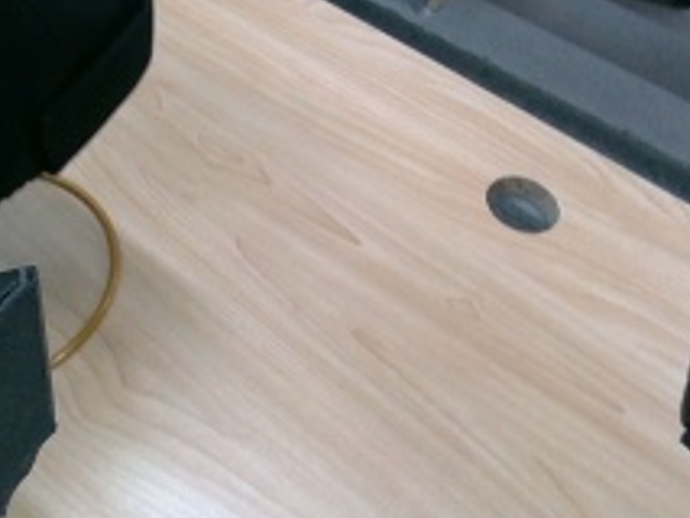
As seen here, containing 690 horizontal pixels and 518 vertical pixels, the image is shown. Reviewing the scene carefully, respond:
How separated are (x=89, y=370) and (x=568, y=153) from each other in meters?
0.364

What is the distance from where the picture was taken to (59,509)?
317mm

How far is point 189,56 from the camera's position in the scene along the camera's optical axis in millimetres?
518

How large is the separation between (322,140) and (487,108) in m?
0.137

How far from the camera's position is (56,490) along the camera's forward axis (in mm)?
322

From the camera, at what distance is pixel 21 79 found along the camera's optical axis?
222 mm

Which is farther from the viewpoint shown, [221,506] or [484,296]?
[484,296]

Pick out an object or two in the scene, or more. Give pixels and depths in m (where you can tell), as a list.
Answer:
- grey disc [519,202]: 0.484 m
- ring [92,263]

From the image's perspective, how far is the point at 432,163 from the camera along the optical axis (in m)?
0.493

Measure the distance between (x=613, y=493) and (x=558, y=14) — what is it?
1.569m

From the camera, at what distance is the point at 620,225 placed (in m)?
0.488

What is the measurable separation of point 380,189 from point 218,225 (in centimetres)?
11.2

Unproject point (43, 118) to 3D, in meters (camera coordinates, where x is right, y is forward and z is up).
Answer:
(-0.104, 0.235, 0.048)

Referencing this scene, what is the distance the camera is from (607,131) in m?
1.501

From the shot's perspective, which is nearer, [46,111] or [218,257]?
[46,111]

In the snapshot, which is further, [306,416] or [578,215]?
[578,215]

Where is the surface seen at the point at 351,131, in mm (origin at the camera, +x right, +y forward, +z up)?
(4, 498, 91)

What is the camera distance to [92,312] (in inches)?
14.97
